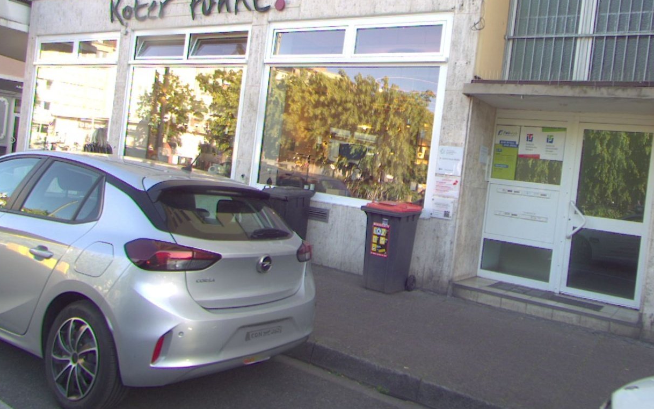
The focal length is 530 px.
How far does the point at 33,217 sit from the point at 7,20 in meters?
11.5

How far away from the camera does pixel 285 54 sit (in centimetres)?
886

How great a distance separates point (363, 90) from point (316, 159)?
9.70 ft

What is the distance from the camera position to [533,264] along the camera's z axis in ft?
25.6

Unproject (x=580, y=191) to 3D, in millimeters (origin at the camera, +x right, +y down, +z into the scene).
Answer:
(3209, -161, 6395)

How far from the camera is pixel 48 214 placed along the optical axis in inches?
148

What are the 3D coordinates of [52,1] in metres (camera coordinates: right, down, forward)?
(-6.05, -4.37, 12.52)

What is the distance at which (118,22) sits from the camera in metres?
11.0

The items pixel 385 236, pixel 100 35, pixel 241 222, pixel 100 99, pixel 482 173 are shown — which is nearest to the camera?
pixel 241 222

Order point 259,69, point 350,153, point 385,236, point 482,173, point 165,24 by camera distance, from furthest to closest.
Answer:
point 350,153 > point 165,24 > point 259,69 > point 482,173 > point 385,236

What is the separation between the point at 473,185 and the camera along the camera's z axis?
6684 mm

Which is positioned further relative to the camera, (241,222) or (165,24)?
(165,24)

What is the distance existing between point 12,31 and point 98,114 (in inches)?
97.9

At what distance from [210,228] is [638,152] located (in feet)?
17.1

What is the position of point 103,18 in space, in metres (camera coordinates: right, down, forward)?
(-4.49, -3.64, 11.27)

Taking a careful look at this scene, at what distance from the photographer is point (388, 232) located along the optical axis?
625 centimetres

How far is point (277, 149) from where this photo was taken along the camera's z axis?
9.02 m

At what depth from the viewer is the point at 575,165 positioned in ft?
21.1

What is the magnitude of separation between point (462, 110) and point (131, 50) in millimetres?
7165

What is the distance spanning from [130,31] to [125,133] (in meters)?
1.90

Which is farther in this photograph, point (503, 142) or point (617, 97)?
point (503, 142)

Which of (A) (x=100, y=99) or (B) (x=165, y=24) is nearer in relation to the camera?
(B) (x=165, y=24)

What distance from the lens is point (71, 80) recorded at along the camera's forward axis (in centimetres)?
1366
